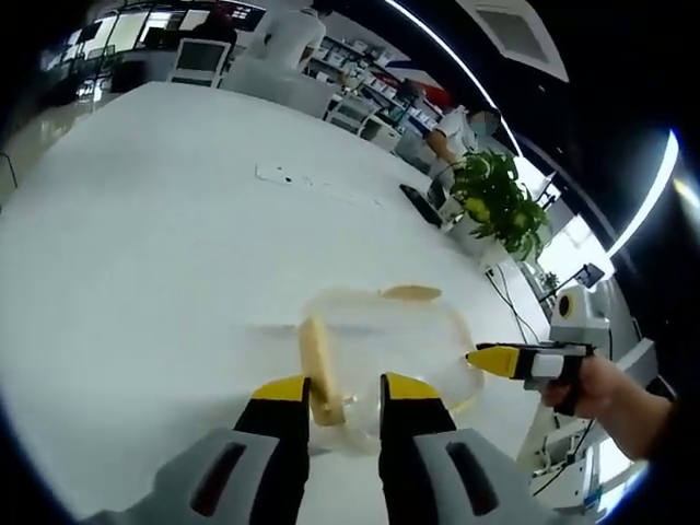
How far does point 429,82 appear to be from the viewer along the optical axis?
4.053 meters

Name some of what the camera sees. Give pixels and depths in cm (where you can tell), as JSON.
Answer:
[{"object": "white table", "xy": [165, 251], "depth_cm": 16.5}, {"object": "clear plastic food container", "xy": [384, 340]}, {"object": "potted plant", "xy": [501, 201], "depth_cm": 51.8}]

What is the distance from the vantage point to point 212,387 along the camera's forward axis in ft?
0.418

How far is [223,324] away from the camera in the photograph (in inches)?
6.41

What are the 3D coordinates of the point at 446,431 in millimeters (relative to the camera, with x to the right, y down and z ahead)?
(33, 54, 59)

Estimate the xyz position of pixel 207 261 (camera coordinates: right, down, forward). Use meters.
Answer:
(-0.129, -0.008, 0.186)

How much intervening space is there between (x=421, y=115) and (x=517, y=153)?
8.448 ft

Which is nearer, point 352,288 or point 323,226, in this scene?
point 352,288

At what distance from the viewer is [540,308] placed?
3.731ft

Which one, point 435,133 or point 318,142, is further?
point 435,133

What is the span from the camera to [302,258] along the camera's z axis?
25.8 cm

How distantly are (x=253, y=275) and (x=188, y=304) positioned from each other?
7.0 centimetres

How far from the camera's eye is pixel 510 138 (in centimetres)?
386.5

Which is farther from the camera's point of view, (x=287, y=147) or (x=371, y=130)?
(x=371, y=130)

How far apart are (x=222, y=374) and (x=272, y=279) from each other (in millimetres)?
105

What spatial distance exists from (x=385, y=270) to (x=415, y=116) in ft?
18.085

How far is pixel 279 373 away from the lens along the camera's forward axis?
0.164m

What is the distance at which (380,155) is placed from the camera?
851mm
